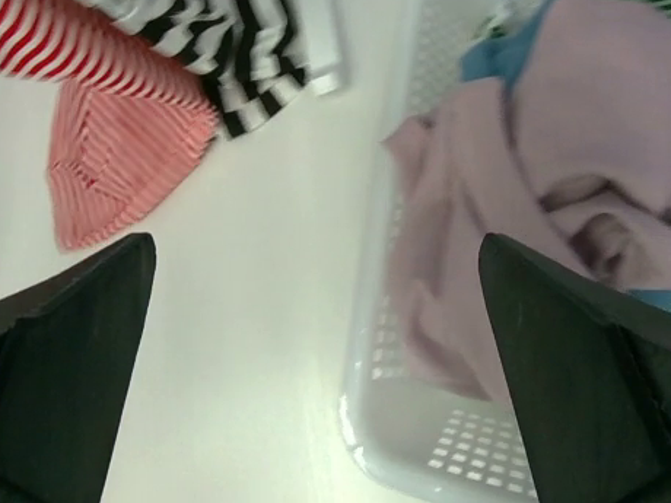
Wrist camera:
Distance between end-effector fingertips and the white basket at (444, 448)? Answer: 0.234 m.
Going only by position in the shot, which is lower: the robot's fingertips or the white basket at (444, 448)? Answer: The white basket at (444, 448).
